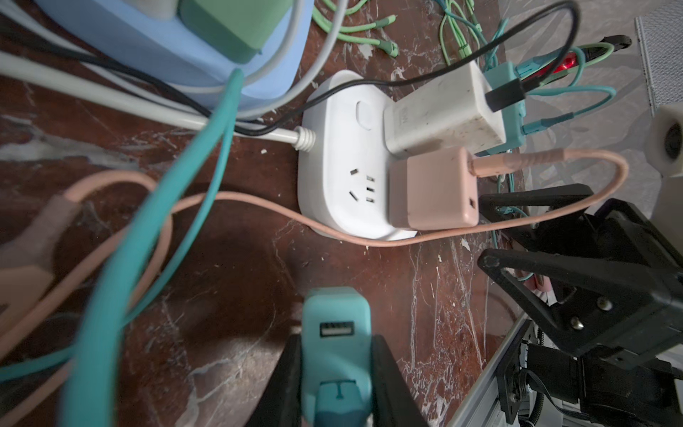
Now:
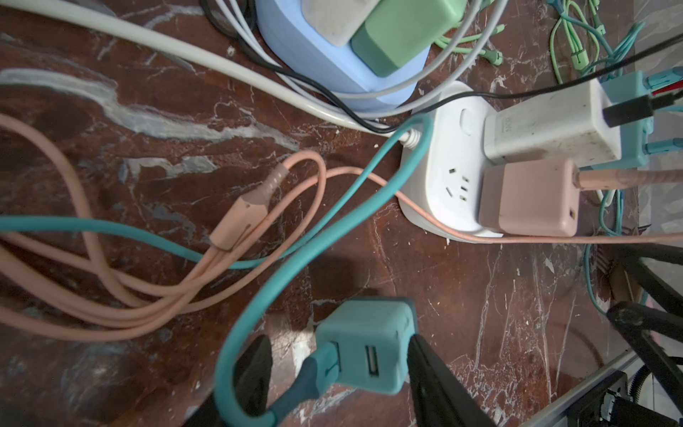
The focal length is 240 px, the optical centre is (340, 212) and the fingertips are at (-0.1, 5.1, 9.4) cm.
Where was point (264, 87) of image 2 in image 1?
[51, 82]
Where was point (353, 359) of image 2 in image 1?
out of view
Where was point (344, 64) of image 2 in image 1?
[177, 46]
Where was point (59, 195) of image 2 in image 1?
out of view
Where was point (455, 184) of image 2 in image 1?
[359, 186]
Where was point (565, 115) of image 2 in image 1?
[453, 102]
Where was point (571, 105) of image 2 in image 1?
[457, 91]
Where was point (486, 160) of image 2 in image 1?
[390, 156]
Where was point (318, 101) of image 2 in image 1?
[160, 100]
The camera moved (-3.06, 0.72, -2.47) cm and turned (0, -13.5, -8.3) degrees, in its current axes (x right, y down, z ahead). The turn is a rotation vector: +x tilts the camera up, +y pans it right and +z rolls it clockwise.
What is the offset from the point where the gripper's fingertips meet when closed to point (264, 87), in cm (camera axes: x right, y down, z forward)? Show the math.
Match in image 1: (51, 82)
Lens distortion: small
Corrected for the turn = (51, 82) rotated by (0, 13.5, 8.3) degrees = (176, 79)
Parallax in x = 176 − 264 = -88 px
Pixels from centre = 176 − 340 = -164 px
Depth = (focal length × move right − pixels from centre × move ahead) / parallax = (240 × (-3.06) − (-164) × (-2.47)) / (-88) = (-734.4 − 405.08) / (-88) = -1139.48 / (-88) = 12.9 cm
Right of the camera ≈ -4.1 cm
Down from the camera ≈ -6.3 cm
From the fingertips = (right, down, depth) − fingertips = (-4.1, -6.3, 12.9) − (-0.1, 5.1, 9.4) = (-4.0, -11.4, 3.5) cm
Between the fingers? no
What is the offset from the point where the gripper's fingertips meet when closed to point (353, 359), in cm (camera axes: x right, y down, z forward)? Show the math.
Match in image 1: out of view, so can't triangulate
Depth by eye ≈ 10.3 cm
Right of the camera ≈ 0.6 cm
Down from the camera ≈ 5.9 cm
From the fingertips = (right, down, depth) − fingertips = (0.6, 5.9, 10.3) − (-0.1, 5.1, 9.4) = (0.7, 0.8, 0.9) cm
Between the fingers? maybe
